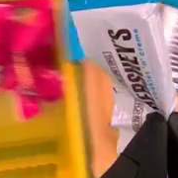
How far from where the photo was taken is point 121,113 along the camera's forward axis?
4.57 inches

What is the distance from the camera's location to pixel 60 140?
235 mm

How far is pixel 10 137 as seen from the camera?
0.788 feet

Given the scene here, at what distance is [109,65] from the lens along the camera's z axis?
0.106m

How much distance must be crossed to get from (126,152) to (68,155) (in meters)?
0.144

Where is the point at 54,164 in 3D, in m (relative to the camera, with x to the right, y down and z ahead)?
(-0.021, 0.049, 0.215)

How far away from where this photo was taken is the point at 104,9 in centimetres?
9.5

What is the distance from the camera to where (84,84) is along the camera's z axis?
19.0cm

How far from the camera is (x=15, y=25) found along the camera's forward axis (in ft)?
0.597

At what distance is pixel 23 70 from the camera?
18.7cm

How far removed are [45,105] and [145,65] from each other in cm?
14.6

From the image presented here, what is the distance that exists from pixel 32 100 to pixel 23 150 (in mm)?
44

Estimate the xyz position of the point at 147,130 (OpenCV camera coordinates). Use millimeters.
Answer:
(17, 11, 89)

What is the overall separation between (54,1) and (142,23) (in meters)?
0.096

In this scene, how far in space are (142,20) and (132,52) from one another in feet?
0.038

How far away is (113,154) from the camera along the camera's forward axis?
0.205 metres

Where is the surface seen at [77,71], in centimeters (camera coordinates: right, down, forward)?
(-0.6, -1.0, 18.9)
